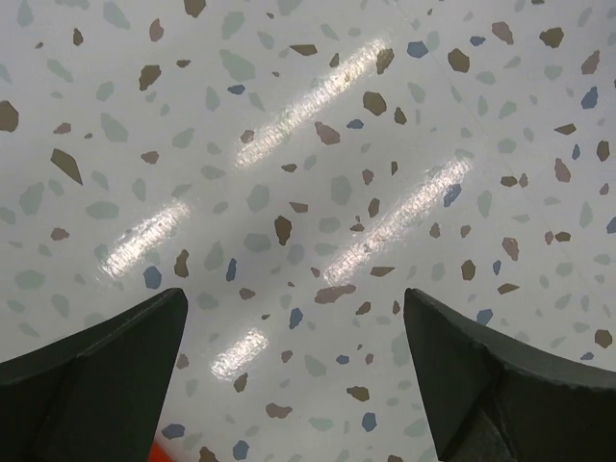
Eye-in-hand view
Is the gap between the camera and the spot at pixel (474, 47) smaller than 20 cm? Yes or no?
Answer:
No
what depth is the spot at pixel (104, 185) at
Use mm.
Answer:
Approximately 246 mm
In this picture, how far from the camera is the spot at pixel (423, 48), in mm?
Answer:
Approximately 267 mm
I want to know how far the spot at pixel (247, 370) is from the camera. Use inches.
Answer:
Approximately 10.8 in
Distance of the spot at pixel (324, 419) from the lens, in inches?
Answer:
Approximately 11.3 in
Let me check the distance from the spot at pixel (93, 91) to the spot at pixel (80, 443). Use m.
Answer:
Approximately 0.229 m
